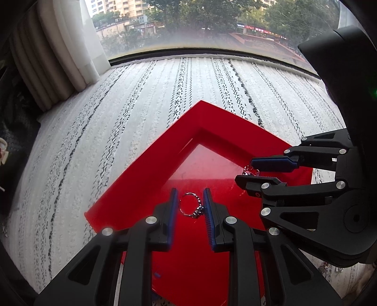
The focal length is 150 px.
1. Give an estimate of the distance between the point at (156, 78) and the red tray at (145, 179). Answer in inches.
11.7 inches
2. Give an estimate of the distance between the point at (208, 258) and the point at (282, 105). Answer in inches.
13.3 inches
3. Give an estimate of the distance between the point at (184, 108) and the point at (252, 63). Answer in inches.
14.6 inches
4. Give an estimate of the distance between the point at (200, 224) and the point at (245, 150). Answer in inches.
4.8 inches
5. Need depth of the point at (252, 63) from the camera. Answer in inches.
15.9 inches
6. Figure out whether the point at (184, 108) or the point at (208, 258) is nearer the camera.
the point at (208, 258)
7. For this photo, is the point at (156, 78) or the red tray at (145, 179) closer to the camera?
the red tray at (145, 179)
